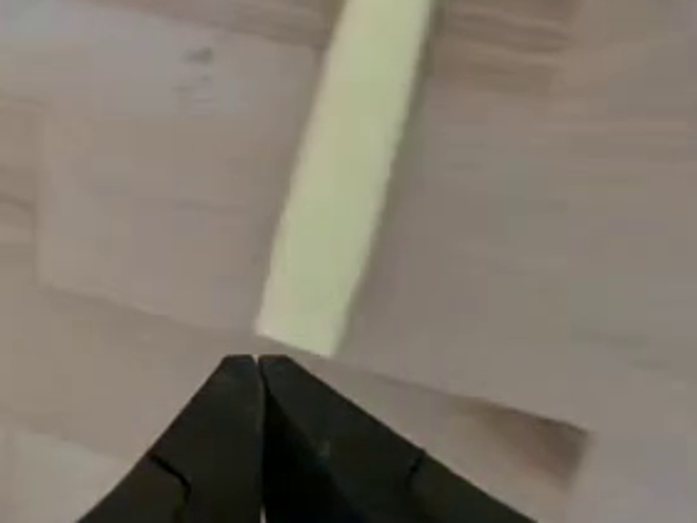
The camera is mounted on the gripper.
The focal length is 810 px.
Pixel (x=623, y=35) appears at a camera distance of 16.0 cm.
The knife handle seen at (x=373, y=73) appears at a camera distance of 15.9 cm.
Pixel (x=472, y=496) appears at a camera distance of 7.0 cm.
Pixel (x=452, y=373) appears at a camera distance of 19.8 cm.
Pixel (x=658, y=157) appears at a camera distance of 17.0 cm.
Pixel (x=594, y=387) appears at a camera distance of 19.5 cm.
